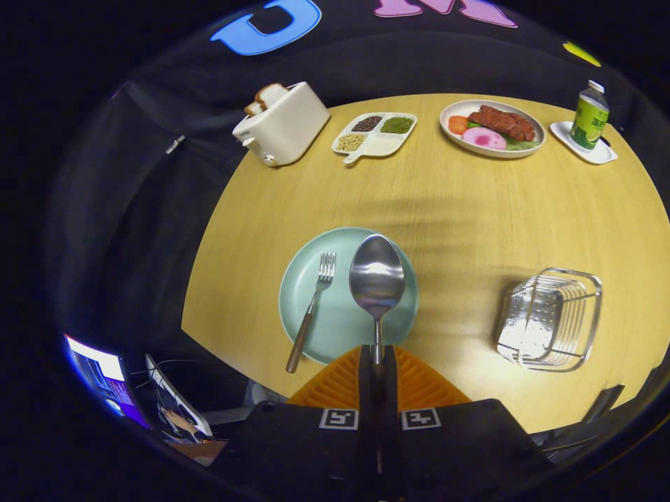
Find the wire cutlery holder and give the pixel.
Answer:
(551,319)

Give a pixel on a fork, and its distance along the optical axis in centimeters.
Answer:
(310, 307), 31.1 centimeters

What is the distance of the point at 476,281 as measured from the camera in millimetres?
235

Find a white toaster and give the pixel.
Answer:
[284,124]

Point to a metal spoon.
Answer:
(377, 279)

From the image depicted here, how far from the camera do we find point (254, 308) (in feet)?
1.250

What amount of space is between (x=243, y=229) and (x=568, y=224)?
23.77 inches

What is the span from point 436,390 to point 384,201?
0.315 metres

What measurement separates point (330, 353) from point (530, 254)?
0.306 metres

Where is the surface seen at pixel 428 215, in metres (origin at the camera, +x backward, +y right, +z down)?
(-0.301, 0.130, -0.059)

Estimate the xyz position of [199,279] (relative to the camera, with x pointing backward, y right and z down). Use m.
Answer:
(-0.505, -0.350, 0.075)

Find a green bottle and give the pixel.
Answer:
(590, 116)

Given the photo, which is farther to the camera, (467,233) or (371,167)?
(371,167)

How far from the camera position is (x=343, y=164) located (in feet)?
1.404

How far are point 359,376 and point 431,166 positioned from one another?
0.363m

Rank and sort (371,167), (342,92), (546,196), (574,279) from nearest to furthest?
(574,279) < (546,196) < (371,167) < (342,92)

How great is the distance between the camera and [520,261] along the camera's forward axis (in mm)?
215

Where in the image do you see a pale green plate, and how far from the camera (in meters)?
(340, 328), 0.290 meters

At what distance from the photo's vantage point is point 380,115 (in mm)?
439

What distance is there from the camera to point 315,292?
0.327 metres

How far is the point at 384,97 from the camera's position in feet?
1.651

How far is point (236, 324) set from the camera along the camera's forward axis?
390 mm

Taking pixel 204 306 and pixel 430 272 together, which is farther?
pixel 204 306
